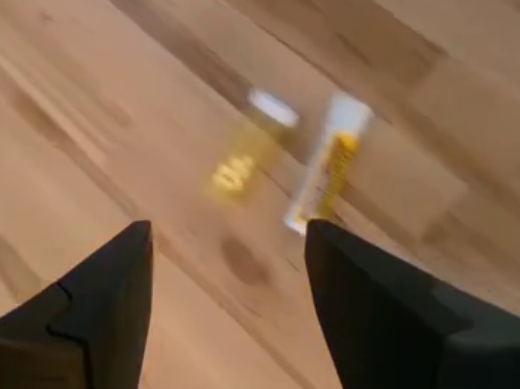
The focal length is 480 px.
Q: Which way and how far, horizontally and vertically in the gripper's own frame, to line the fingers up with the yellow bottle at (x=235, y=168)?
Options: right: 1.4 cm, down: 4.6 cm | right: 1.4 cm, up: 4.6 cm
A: right: 1.4 cm, down: 4.6 cm
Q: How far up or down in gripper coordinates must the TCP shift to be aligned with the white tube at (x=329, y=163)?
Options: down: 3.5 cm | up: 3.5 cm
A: down: 3.5 cm
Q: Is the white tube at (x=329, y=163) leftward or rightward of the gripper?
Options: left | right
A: right
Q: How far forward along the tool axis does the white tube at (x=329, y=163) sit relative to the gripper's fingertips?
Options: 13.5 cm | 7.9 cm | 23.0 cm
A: 13.5 cm
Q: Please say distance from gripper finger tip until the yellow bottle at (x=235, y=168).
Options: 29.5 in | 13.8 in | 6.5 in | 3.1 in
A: 6.5 in
